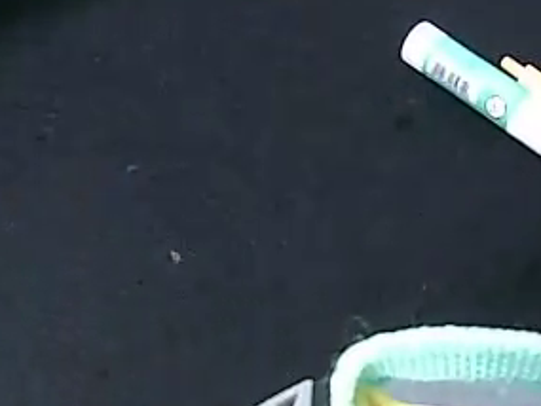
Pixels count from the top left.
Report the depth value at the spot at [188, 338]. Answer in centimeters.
29.0 centimeters
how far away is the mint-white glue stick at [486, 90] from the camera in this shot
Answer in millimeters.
298 millimeters
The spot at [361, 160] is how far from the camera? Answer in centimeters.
30.3 centimeters
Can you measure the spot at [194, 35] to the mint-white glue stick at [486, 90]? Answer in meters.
0.108 meters
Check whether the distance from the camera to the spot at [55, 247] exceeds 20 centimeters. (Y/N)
Y
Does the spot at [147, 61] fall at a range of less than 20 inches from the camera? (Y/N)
Y
